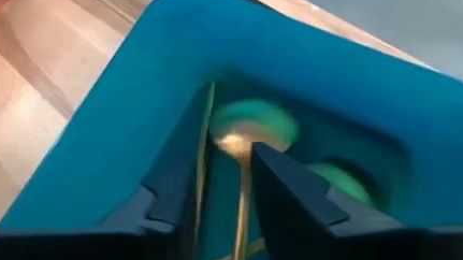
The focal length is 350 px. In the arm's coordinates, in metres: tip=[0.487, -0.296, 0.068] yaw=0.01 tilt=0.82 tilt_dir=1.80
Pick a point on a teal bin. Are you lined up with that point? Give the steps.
Teal bin: pixel (393, 119)
Going straight down, the gripper lands at: (251, 189)
Error right in the picture ~ 0.058 m
Error up in the picture ~ 0.017 m
Picture right, in the arm's axes = (cos(yaw), sin(yaw)) = (cos(0.01), sin(0.01)) = (1.000, 0.010)
Picture up, in the arm's axes = (-sin(yaw), cos(yaw)) = (-0.010, 1.000)
Move = error right * picture right + error up * picture up = 0.058 * (1.000, 0.010) + 0.017 * (-0.010, 1.000) = (0.058, 0.018) m
New position = tip + move = (0.487, -0.296) + (0.058, 0.018) = (0.545, -0.278) m
Distance to move = sqrt(0.058**2 + 0.018**2) = 0.061 m
Lined up (within 0.02 m)? 0.061 >= 0.02, so no
